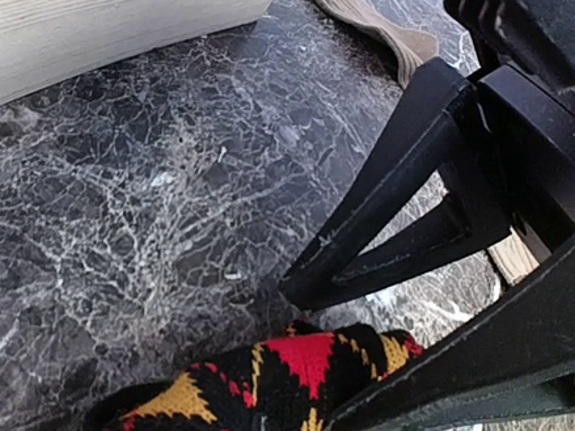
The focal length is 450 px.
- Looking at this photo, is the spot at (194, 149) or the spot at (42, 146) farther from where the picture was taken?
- the spot at (194, 149)
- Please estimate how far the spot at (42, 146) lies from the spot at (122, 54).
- 5.5 centimeters
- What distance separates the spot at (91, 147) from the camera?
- 13.8 centimeters
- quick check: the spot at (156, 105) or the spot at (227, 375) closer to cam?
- the spot at (227, 375)
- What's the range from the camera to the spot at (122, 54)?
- 16.2 centimeters
